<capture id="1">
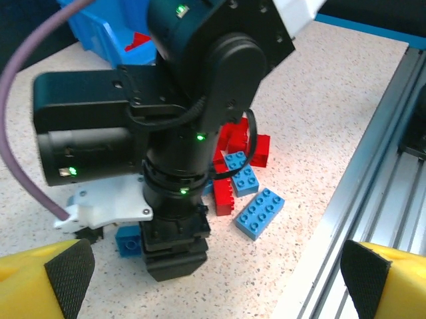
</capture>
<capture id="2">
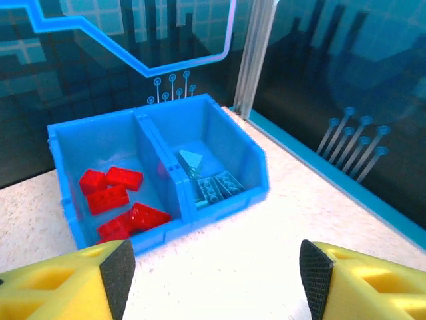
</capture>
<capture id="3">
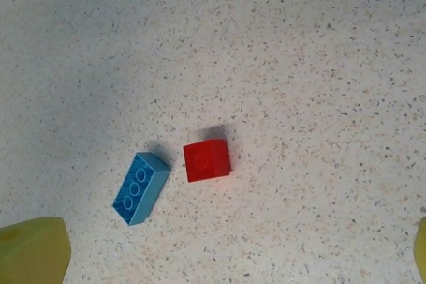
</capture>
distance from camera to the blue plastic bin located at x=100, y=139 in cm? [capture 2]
47.7

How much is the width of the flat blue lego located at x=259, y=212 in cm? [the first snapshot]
3.4

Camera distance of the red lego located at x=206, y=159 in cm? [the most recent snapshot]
30.5

